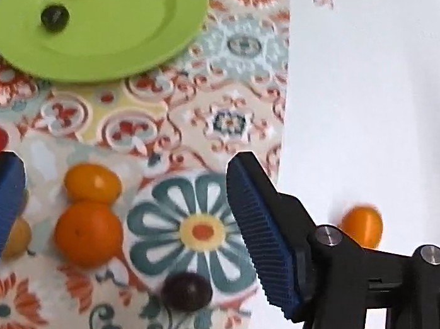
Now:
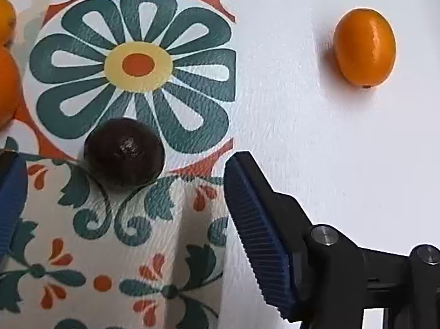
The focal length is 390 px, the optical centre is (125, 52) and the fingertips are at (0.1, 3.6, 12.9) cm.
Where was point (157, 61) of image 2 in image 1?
[216, 230]
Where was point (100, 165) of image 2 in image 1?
[170, 297]
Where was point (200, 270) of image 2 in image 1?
out of view
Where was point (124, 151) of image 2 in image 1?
[188, 293]
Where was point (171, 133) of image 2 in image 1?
[218, 280]
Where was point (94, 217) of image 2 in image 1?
[161, 327]
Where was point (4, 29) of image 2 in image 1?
[112, 198]
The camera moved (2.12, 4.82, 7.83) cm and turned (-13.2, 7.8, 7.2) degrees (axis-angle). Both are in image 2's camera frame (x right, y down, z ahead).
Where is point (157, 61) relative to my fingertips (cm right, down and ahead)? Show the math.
Match in image 1: (216, 230)
Lens distortion: too large to triangulate
Depth by eye ≈ 16.9 cm
Right of the camera = (x - centre x) · depth / focal length = (157 - 125) · 16.9 / 390 = 1.4 cm
Down from the camera = (y - centre y) · depth / focal length = (61 - 52) · 16.9 / 390 = 0.4 cm
Offset = (right, down, depth) - fingertips = (1.4, 0.4, 16.9) - (0.1, 3.6, 12.9) = (1.3, -3.2, 4.0) cm
Between the fingers? no
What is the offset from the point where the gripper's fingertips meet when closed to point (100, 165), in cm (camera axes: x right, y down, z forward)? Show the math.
Match in image 1: (170, 297)
Lens distortion: too large to triangulate
Depth by eye ≈ 13.1 cm
Right of the camera = (x - centre x) · depth / focal length = (100 - 125) · 13.1 / 390 = -0.8 cm
Down from the camera = (y - centre y) · depth / focal length = (165 - 52) · 13.1 / 390 = 3.8 cm
Offset = (right, down, depth) - fingertips = (-0.8, 3.8, 13.1) - (0.1, 3.6, 12.9) = (-0.9, 0.2, 0.2) cm
Between the fingers? yes
